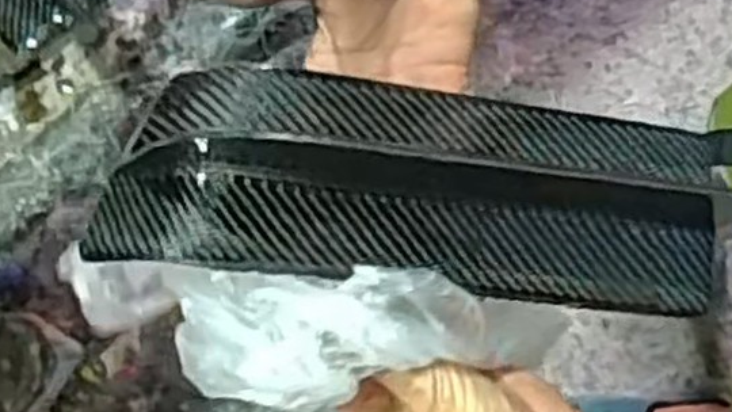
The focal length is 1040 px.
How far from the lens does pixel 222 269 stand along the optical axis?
437mm

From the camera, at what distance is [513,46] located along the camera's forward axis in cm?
146.8

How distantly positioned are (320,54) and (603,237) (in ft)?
0.504

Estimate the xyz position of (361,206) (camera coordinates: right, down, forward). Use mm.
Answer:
(-1, 0, 451)

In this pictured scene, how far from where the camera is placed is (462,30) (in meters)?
0.489

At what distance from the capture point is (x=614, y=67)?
145.3cm

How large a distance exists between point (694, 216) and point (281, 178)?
192 mm

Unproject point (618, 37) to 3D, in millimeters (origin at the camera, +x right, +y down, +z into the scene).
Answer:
(363, -242, 1450)

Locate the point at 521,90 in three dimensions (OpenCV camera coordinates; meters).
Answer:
(0.225, -0.167, 1.471)

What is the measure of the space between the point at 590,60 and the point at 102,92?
2.869ft

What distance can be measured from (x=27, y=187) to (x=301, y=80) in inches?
14.29

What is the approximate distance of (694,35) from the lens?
1.434 m

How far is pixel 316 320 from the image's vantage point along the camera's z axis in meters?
0.405

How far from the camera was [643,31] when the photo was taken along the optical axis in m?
1.445

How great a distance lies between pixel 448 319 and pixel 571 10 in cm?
111.7

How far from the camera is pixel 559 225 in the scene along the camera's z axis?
18.29 inches

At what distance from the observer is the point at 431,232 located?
0.457 metres
